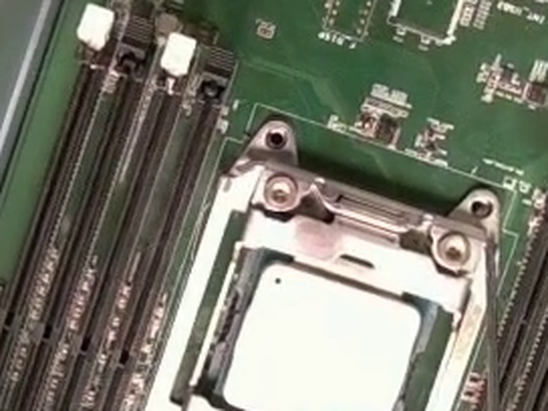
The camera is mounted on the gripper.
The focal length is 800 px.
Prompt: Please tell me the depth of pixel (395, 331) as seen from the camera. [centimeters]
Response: 20.4 centimeters

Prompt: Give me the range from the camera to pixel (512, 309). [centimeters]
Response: 21.0 centimeters

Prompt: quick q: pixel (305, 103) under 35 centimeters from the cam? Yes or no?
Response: Yes

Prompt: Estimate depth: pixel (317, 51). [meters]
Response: 0.202 meters

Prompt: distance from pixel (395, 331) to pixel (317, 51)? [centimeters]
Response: 7.3 centimeters

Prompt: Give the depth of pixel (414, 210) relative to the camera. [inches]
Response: 8.0 inches

